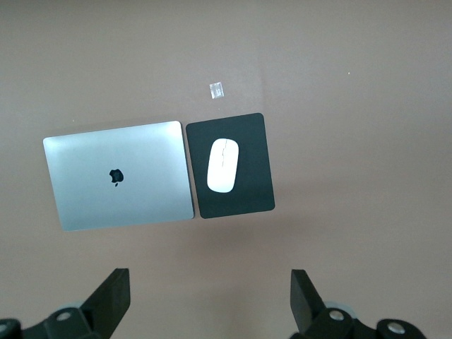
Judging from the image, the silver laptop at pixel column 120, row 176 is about 30.6 centimetres long.
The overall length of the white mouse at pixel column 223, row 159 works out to 11.3 centimetres.
